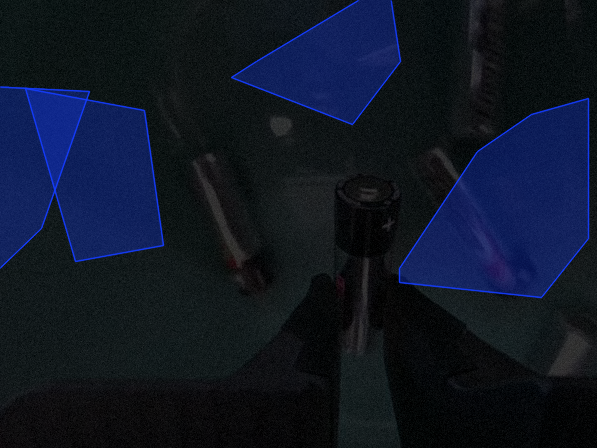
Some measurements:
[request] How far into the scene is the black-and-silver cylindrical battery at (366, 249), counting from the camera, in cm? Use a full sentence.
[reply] The black-and-silver cylindrical battery at (366, 249) is at a depth of 8.6 cm.
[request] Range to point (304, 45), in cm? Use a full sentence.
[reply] From the lens, point (304, 45) is about 10.8 cm away.
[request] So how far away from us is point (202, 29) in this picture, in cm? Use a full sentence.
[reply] The depth at point (202, 29) is 11.6 cm.
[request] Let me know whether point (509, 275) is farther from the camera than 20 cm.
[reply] no
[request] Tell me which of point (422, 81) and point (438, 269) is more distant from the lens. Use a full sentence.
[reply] As for point (422, 81) and point (438, 269), the farther away is point (438, 269).
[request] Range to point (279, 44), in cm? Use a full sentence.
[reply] The depth at point (279, 44) is 11.0 cm.
